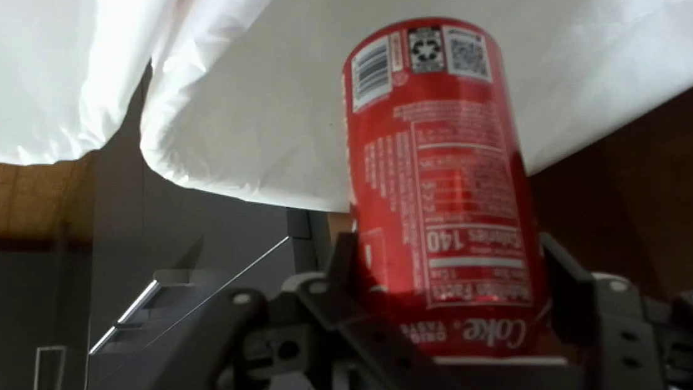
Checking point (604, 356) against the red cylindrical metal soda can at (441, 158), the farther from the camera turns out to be the red cylindrical metal soda can at (441, 158).
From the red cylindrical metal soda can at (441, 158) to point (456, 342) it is five centimetres.
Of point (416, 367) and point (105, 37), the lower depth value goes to point (416, 367).
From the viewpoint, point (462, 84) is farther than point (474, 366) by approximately six centimetres.
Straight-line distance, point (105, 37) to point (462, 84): thirteen centimetres.
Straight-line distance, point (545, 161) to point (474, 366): twenty-eight centimetres.
